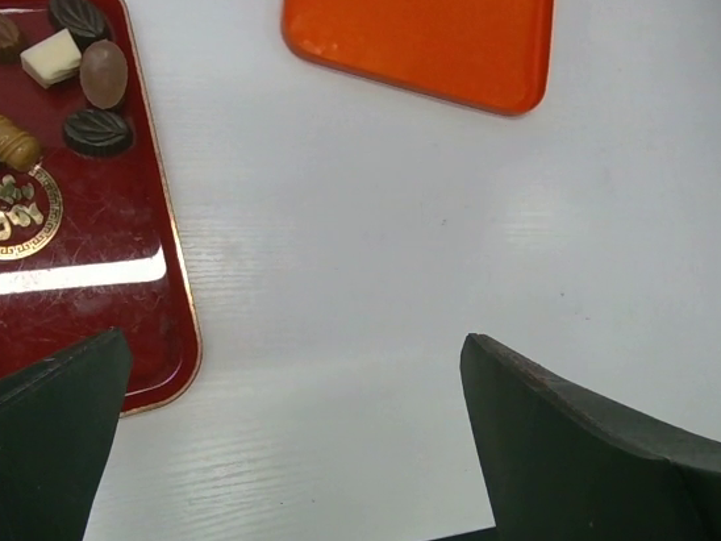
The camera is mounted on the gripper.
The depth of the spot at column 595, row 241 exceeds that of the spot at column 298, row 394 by 0.086 m.
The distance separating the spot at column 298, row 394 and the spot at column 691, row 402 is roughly 0.291 m.
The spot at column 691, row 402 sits 0.425 m from the camera.
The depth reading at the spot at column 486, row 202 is 0.385 m.
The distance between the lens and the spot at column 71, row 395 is 0.110 m.
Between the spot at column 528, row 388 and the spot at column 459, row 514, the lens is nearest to the spot at column 528, row 388.
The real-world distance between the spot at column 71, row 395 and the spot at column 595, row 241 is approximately 0.377 m.
